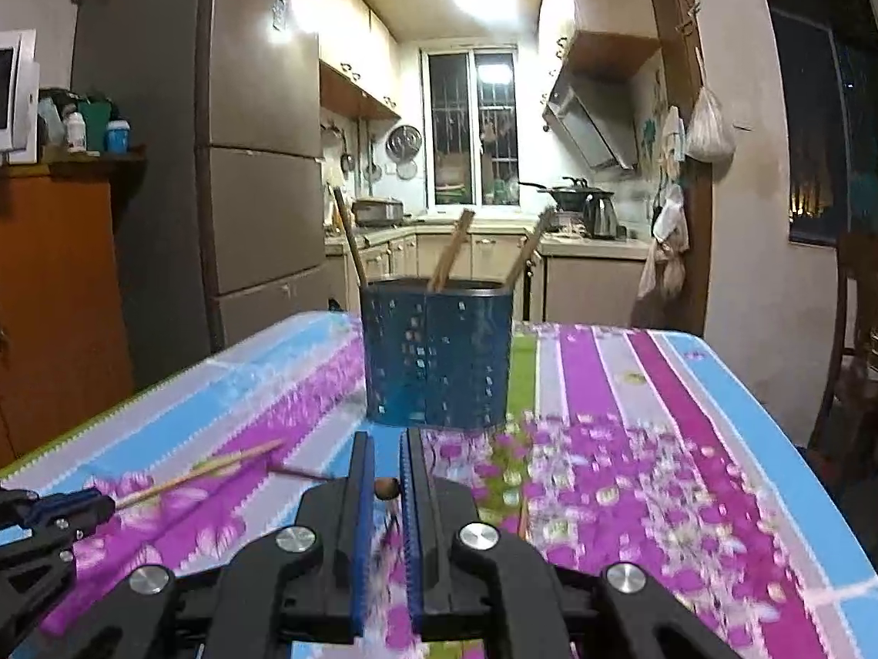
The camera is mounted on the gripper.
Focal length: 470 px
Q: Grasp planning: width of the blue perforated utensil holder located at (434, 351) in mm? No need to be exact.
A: 140 mm.
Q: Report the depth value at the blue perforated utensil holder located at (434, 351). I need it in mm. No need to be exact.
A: 438 mm.
